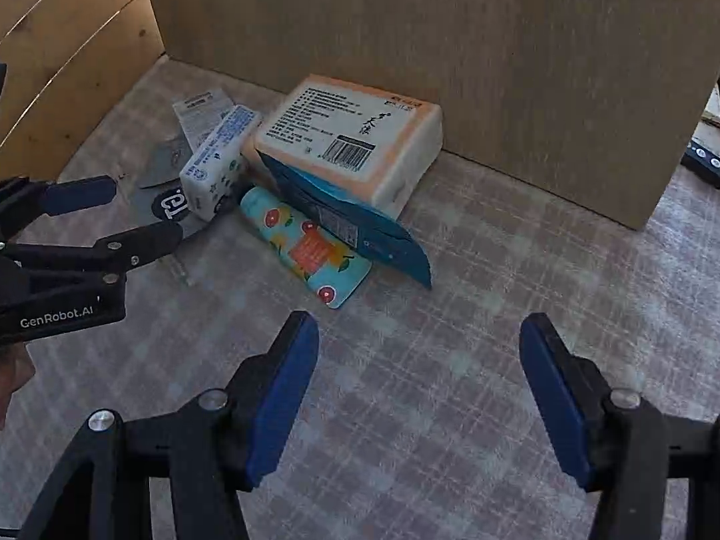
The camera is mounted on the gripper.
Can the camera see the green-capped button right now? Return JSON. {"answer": false}
Point to the orange tissue pack. Return JSON. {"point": [350, 135]}
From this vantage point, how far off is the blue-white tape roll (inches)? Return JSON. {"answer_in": null}
